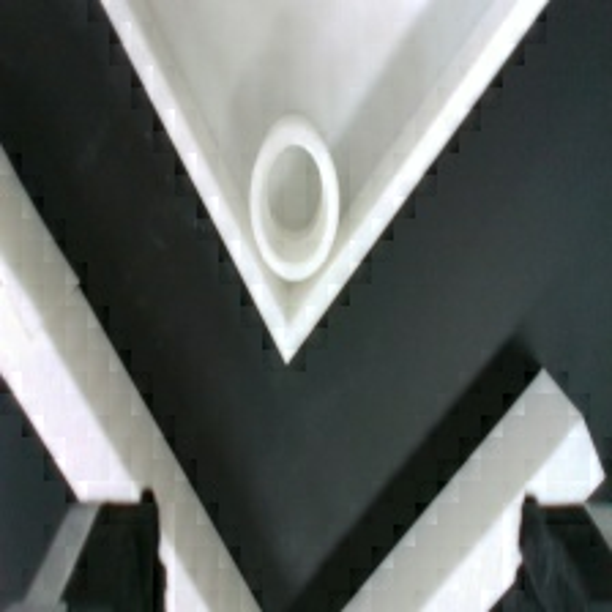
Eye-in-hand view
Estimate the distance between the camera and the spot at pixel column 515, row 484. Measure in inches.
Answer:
Estimated at 7.3 inches.
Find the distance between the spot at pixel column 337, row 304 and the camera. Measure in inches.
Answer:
Approximately 7.6 inches.
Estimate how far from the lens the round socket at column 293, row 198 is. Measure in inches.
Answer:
About 7.1 inches from the camera.
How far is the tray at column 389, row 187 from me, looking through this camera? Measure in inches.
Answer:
6.0 inches, roughly.
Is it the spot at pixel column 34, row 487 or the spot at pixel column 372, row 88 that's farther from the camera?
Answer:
That's the spot at pixel column 34, row 487.
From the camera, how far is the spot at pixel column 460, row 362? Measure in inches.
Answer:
The spot at pixel column 460, row 362 sits about 7.8 inches away.
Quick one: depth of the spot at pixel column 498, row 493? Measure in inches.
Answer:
It's about 7.4 inches away.
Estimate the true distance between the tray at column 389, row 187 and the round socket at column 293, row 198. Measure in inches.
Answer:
Straight line: 1.8 inches.
